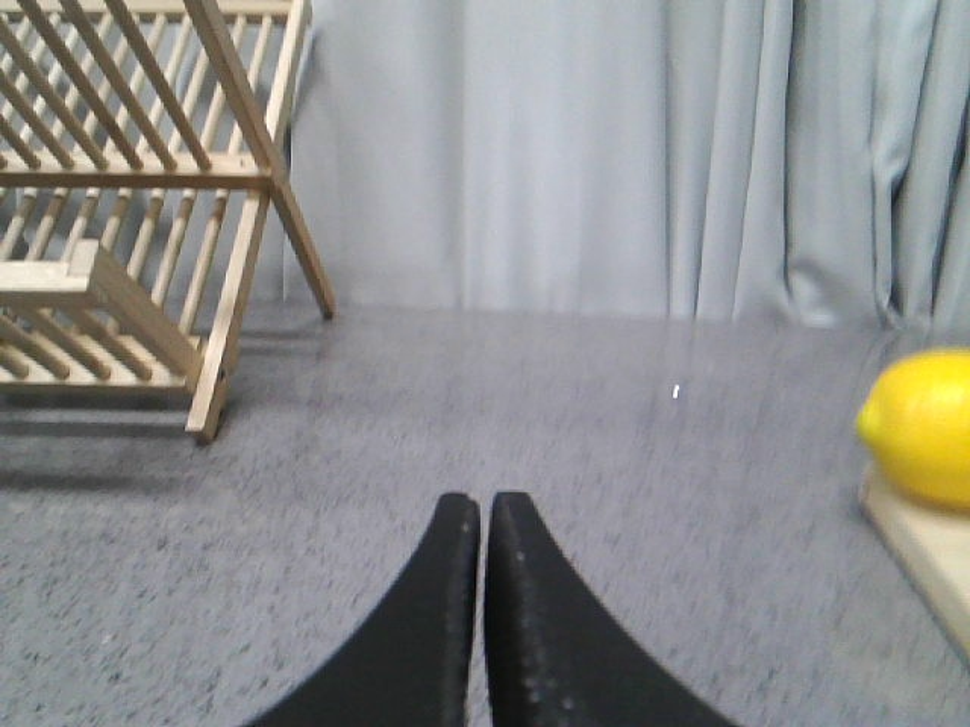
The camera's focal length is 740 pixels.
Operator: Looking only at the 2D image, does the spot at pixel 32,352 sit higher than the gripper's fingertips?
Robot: yes
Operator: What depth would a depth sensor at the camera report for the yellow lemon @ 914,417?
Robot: 302 mm
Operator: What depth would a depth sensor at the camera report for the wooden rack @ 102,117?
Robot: 443 mm
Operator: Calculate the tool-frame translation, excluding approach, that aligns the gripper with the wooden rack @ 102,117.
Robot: 220 mm left, 35 mm up
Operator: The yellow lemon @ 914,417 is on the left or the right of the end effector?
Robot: right
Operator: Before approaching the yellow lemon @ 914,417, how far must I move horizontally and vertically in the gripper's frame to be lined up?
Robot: 174 mm right, 66 mm down
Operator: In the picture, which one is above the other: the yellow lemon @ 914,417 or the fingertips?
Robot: the yellow lemon @ 914,417
